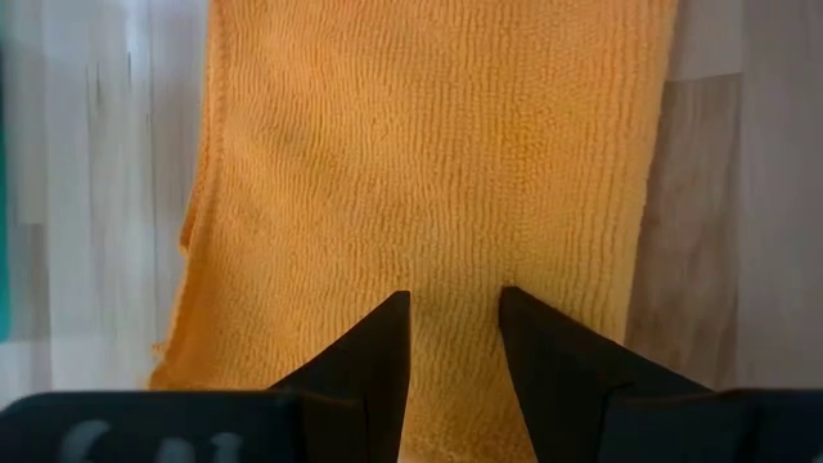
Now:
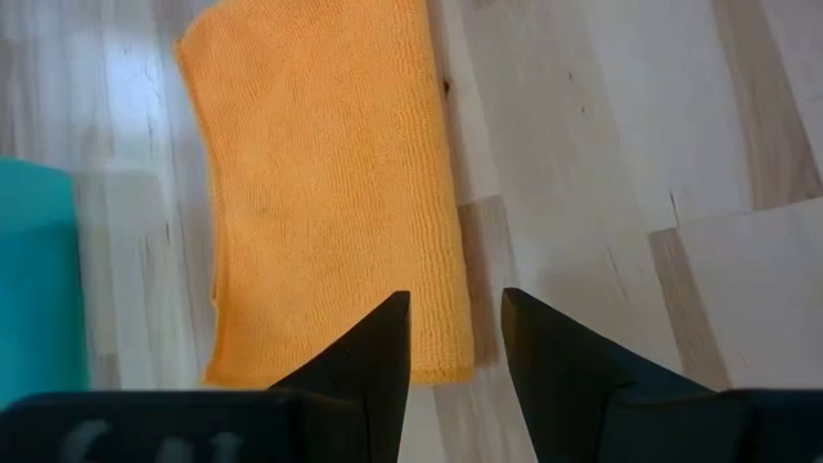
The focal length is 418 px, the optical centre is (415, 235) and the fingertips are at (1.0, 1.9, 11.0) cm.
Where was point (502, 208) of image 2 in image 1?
[735, 97]
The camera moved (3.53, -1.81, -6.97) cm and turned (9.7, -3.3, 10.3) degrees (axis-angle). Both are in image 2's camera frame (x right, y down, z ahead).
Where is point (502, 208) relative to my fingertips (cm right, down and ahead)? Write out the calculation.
In image 1: (735, 97)
Lens distortion: small
With the camera's turn undone = (735, 97) rotated by (-9.7, 3.3, -10.3) degrees = (733, 112)
Disparity in x = 733 - 502 = 231 px
Pixels from centre = 733 - 415 = 318 px
Depth = (focal length * move right - pixels from centre * move ahead) / disparity = (418 * 3.53 - 318 * (-6.97)) / 231 = (1475.54 - (-2216.46)) / 231 = 3692 / 231 = 16.0 cm
Right of the camera = (x - centre x) * depth / focal length = (502 - 415) * 16.0 / 418 = 3.3 cm
Down from the camera = (y - centre y) * depth / focal length = (208 - 235) * 16.0 / 418 = -1.0 cm
Offset = (right, down, depth) - fingertips = (3.3, -1.0, 16.0) - (1.0, 1.9, 11.0) = (2.3, -2.9, 5.0) cm
Is that point where the fingertips would close? no
